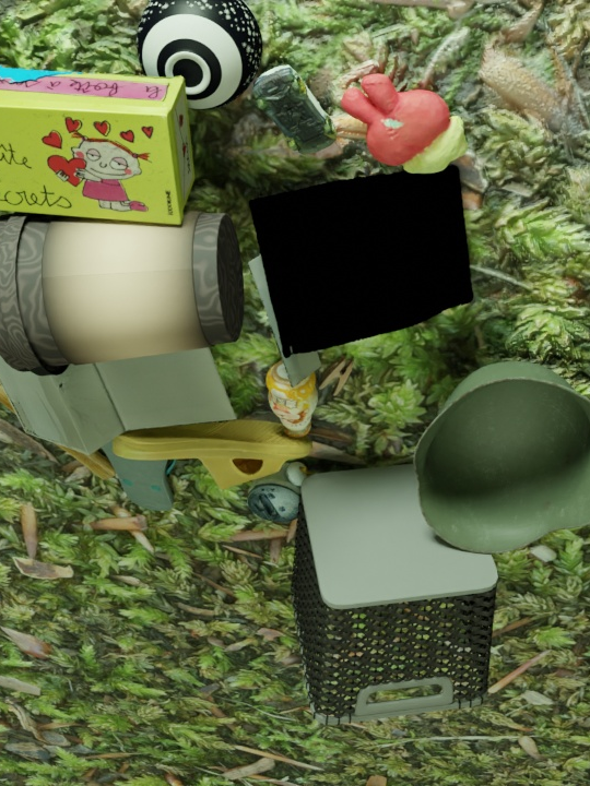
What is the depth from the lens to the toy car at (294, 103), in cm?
99.1
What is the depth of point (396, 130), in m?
0.958
